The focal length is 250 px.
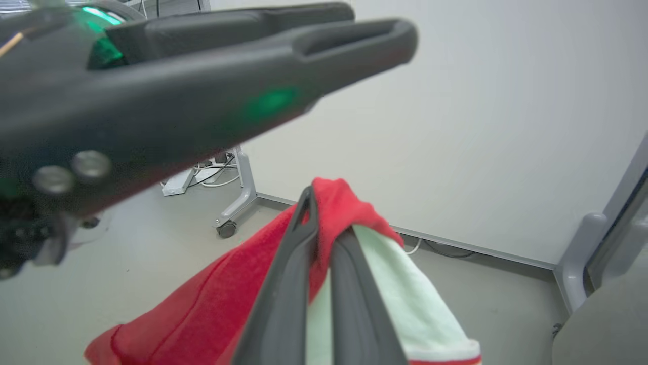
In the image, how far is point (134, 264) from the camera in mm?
766

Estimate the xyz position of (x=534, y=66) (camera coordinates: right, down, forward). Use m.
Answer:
(0.381, -0.204, 0.428)

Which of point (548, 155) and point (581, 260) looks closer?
point (548, 155)

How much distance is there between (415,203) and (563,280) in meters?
0.373

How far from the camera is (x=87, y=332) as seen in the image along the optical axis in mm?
576

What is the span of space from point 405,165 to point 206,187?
36.46 inches

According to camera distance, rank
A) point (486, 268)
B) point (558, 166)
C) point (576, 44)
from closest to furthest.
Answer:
point (576, 44), point (558, 166), point (486, 268)

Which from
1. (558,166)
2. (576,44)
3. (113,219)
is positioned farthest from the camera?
(113,219)

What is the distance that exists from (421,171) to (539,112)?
0.254 m

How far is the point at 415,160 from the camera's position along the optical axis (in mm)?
612

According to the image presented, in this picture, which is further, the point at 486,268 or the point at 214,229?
the point at 214,229

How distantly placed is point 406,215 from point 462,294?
23.9 cm

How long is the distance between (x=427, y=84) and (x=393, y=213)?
356 millimetres

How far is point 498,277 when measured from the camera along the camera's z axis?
0.651m

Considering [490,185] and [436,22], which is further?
[490,185]

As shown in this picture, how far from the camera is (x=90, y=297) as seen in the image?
26.24 inches

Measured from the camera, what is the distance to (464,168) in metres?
0.568

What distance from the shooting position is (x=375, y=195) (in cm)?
71.3

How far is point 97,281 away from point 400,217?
92.6cm

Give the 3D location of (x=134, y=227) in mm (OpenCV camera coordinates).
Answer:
(-727, 182, 935)

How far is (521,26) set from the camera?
0.410 m

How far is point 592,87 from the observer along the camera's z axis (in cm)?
40.4

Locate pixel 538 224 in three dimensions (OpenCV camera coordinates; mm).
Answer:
(495, 102, 552)
